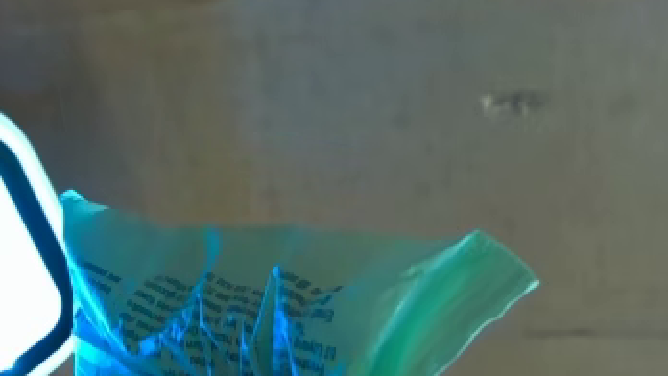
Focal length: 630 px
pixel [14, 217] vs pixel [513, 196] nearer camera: Pixel [14, 217].
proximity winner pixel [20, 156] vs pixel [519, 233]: Pixel [20, 156].
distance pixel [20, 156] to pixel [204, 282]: 9.7 centimeters.
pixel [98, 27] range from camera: 24.2 centimeters.
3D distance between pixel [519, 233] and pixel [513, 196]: 1.6 centimeters.
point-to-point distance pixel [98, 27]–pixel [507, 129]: 15.7 centimeters.
